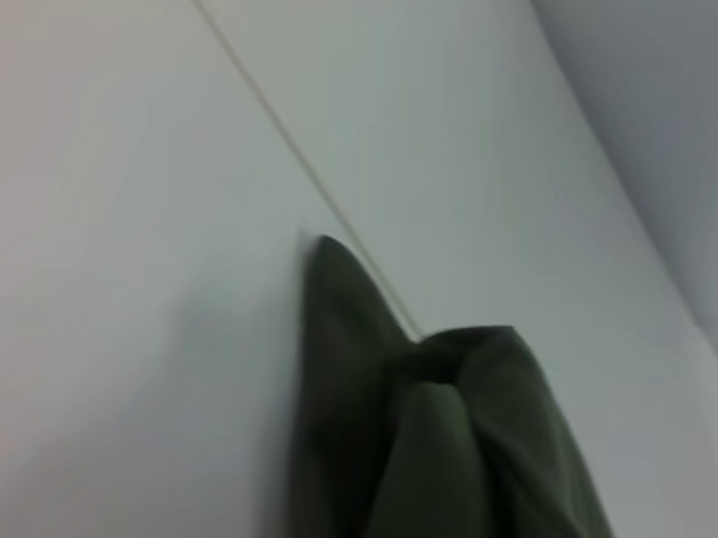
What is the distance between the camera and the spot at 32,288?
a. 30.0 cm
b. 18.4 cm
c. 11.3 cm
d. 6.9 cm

b

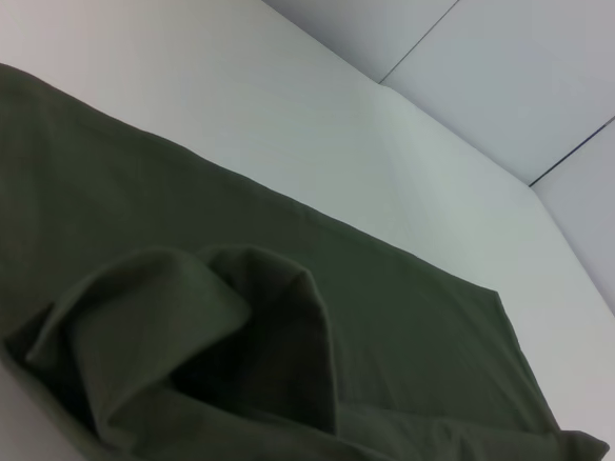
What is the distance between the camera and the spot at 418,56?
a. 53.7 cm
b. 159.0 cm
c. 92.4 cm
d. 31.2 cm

c

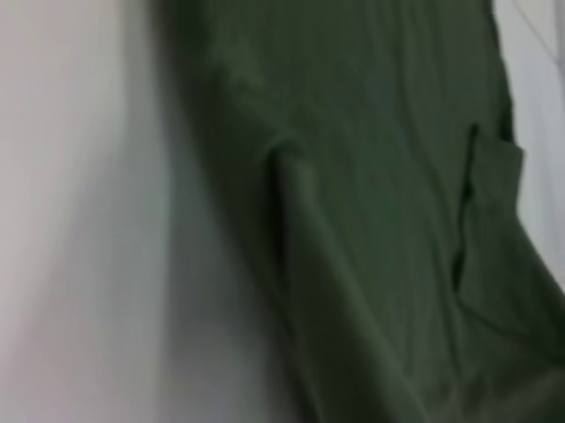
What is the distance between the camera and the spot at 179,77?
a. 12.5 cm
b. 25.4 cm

b

